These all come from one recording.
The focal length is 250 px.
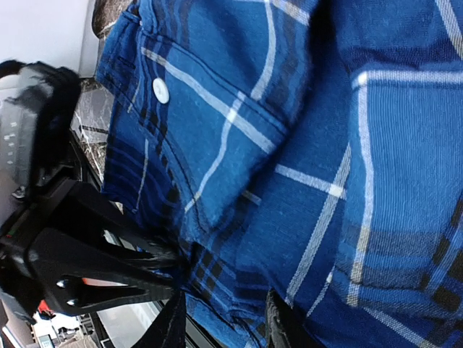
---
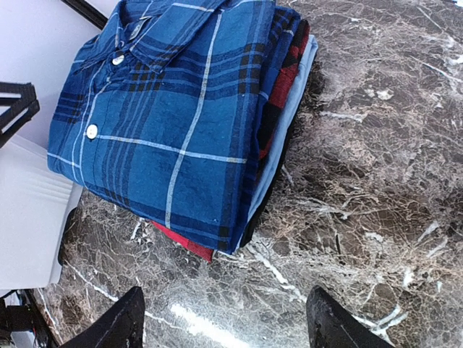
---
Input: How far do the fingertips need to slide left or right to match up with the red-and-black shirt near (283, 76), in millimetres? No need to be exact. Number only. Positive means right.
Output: 46
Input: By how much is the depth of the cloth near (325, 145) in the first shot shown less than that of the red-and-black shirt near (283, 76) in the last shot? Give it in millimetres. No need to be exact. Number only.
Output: 116
